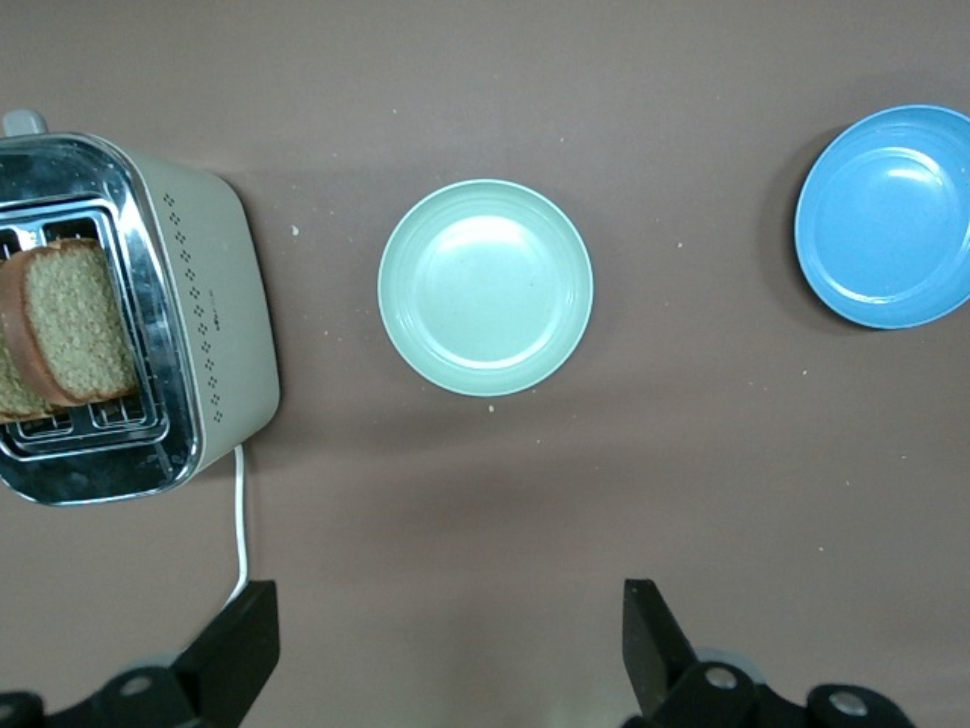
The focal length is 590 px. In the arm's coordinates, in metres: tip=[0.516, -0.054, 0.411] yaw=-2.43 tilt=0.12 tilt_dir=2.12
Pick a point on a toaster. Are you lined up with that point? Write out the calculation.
Toaster: pixel (211, 319)
Spot straight below the gripper: (488, 347)
Error right in the image: about -0.205 m
Error up in the image: about 0.046 m
Image right, in the arm's axes = (cos(yaw), sin(yaw)) = (cos(-2.43), sin(-2.43)) = (-0.757, -0.653)
Image up, in the arm's axes = (-sin(yaw), cos(yaw)) = (0.653, -0.757)
Move = error right * image right + error up * image up = -0.205 * (-0.757, -0.653) + 0.046 * (0.653, -0.757) = (0.185, 0.099) m
Target = tip + move = (0.516, -0.054) + (0.185, 0.099) = (0.701, 0.045) m
Distance to move = sqrt(0.185^2 + 0.099^2) = 0.210 m
Lined up (within 0.02 m)? 0.210 >= 0.02, so no
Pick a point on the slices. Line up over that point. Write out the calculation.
Slices: pixel (68, 328)
Spot straight below the gripper: (488, 347)
Error right in the image: about -0.262 m
Error up in the image: about 0.050 m
Image right, in the arm's axes = (cos(yaw), sin(yaw)) = (cos(-2.43), sin(-2.43)) = (-0.757, -0.653)
Image up, in the arm's axes = (-sin(yaw), cos(yaw)) = (0.653, -0.757)
Move = error right * image right + error up * image up = -0.262 * (-0.757, -0.653) + 0.050 * (0.653, -0.757) = (0.231, 0.133) m
Target = tip + move = (0.516, -0.054) + (0.231, 0.133) = (0.747, 0.079) m
Distance to move = sqrt(0.231^2 + 0.133^2) = 0.267 m
Lined up to begin with (within 0.02 m)? 0.267 >= 0.02, so no
